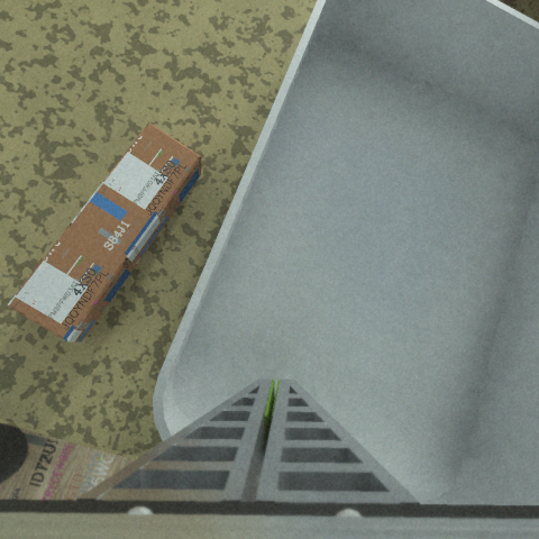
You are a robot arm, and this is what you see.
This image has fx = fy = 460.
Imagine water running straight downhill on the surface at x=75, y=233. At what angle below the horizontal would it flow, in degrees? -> 0 deg
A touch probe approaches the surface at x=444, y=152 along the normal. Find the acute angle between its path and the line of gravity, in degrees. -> 0 deg
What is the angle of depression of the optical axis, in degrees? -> 78 deg
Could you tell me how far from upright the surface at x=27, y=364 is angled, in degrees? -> 90 deg
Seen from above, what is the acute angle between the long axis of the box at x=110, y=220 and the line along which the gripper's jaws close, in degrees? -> 60 deg
